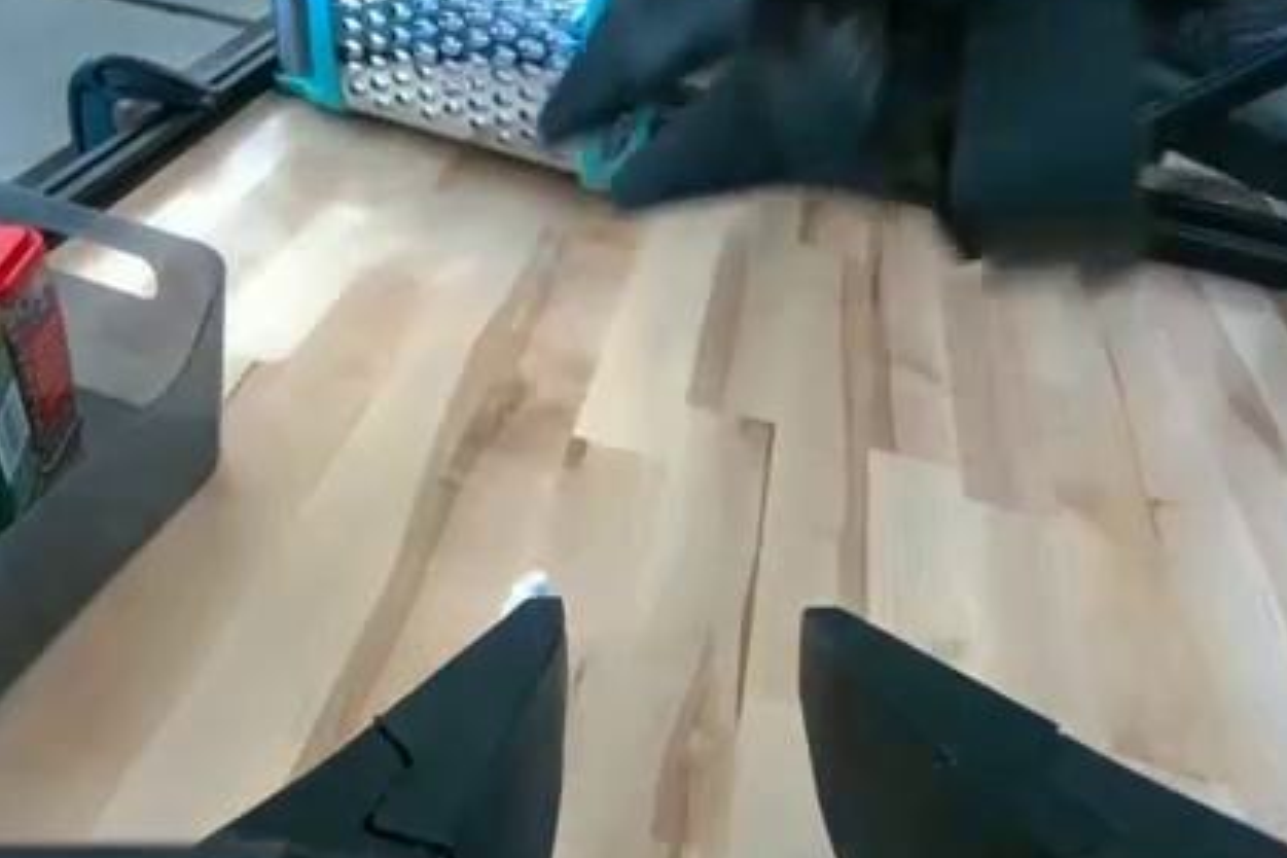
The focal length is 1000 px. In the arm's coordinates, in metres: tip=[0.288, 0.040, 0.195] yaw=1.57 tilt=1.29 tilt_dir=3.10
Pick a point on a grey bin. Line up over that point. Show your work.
Grey bin: at (63, 584)
Going straight down, the gripper lands: below the image
Error right in the image ~ -0.160 m
Error up in the image ~ 0.155 m
Image right, in the arm's axes = (cos(yaw), sin(yaw)) = (cos(1.57), sin(1.57)) = (0.001, 1.000)
Image up, in the arm's axes = (-sin(yaw), cos(yaw)) = (-1.000, 0.001)
Move = error right * image right + error up * image up = -0.160 * (0.001, 1.000) + 0.155 * (-1.000, 0.001) = (-0.155, -0.160) m
New position = tip + move = (0.288, 0.040) + (-0.155, -0.160) = (0.133, -0.120) m
Length of the move = sqrt((-0.155)**2 + (-0.160)**2) = 0.223 m
Lined up before the move (within 0.02 m)? 0.223 >= 0.02, so no
